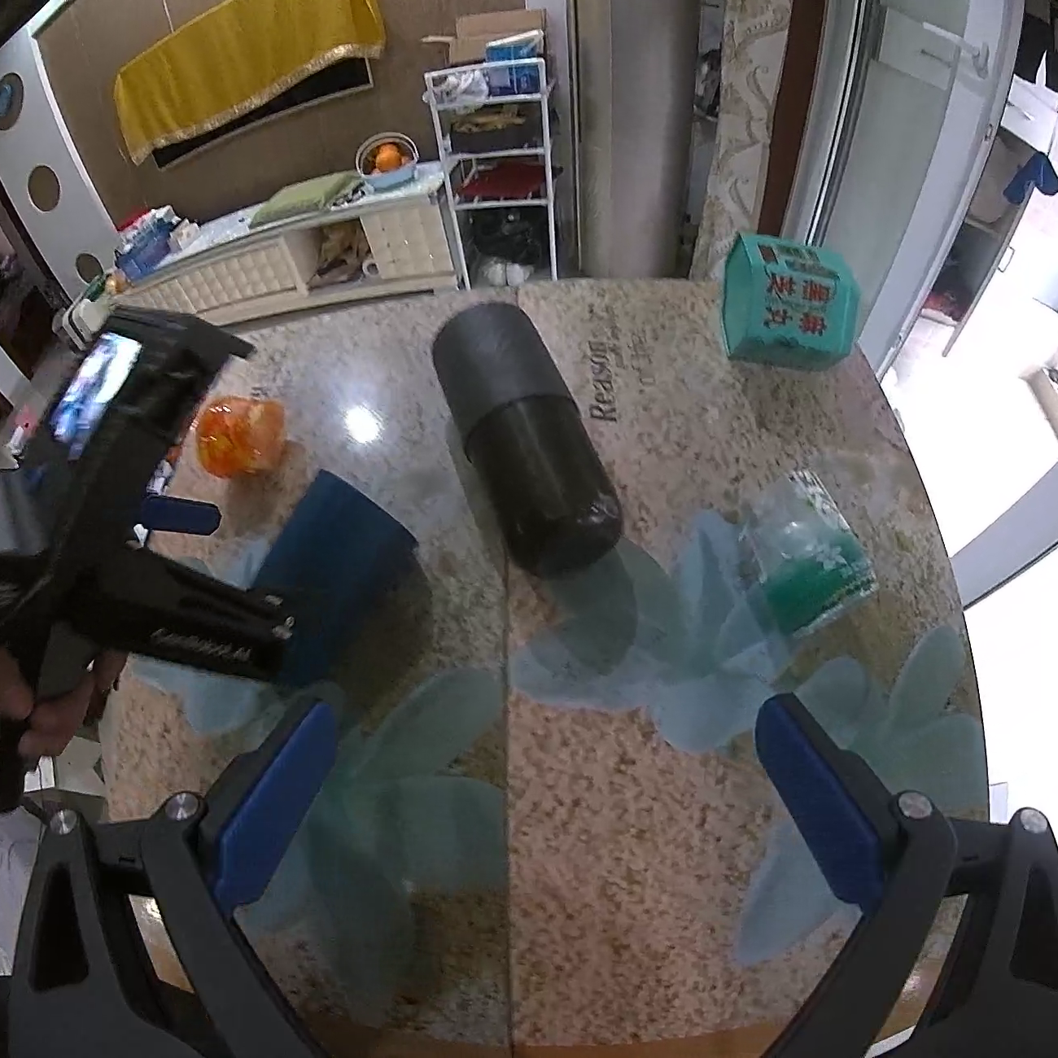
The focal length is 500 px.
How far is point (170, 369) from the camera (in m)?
0.12
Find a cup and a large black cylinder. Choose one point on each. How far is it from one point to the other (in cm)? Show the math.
Cup: pixel (340, 570), depth ~ 24.9 cm
Large black cylinder: pixel (528, 455), depth ~ 26.0 cm
Offset across the image ~ 11.7 cm
Depth offset = 26.0 - 24.9 = 1.1 cm
Total distance = sqrt(offset across the image**2 + depth offset**2) = sqrt(11.7**2 + 1.1**2) = 11.8 cm
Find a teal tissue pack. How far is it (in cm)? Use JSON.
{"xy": [786, 296], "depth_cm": 29.1}
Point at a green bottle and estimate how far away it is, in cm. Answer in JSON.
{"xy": [803, 554], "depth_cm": 23.4}
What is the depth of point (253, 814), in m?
0.07
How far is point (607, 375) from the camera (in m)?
0.37
